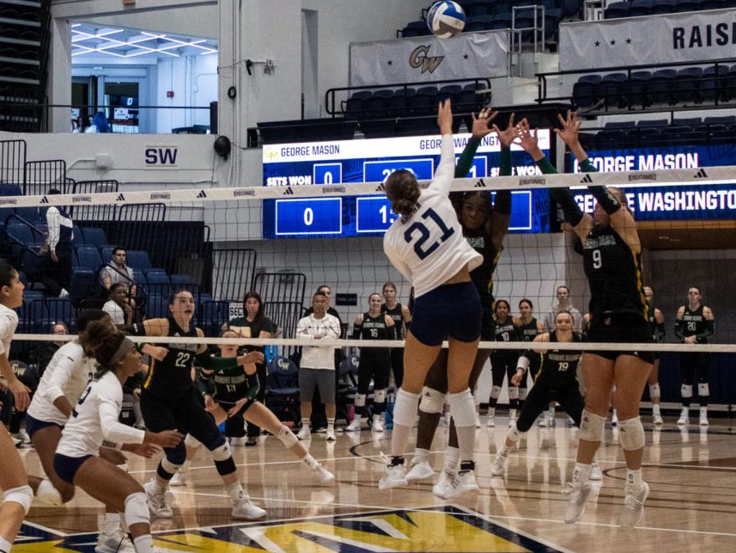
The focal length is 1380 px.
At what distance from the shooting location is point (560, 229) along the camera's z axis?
1960 centimetres

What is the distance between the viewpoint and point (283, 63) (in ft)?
79.5

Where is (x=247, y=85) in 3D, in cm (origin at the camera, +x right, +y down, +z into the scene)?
(-209, -331, 2385)

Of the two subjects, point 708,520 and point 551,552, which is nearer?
point 551,552

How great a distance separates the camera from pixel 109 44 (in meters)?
30.1

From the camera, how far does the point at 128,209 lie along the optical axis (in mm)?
23067

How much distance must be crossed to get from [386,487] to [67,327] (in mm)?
9148

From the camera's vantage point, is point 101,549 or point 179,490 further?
point 179,490

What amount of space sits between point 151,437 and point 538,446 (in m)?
9.24

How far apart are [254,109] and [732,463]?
12.6 metres

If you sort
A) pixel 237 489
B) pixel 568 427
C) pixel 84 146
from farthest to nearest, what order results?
1. pixel 84 146
2. pixel 568 427
3. pixel 237 489

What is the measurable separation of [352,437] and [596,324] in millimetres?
8537

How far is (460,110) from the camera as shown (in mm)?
22709

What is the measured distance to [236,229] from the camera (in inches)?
869

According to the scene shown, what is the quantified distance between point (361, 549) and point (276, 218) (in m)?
13.6

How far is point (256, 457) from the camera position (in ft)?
46.6

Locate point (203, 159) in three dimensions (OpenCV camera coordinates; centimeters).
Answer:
(-286, -204, 2391)

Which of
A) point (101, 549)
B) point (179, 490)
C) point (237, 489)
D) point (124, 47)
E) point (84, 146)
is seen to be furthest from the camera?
point (124, 47)

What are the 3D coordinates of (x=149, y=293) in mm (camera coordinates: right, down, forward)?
(-2892, 227, 18096)

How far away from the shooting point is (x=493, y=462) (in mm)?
12985

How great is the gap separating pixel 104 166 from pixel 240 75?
9.30 ft

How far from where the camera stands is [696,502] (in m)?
10.5

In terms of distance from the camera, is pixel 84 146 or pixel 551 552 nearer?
pixel 551 552
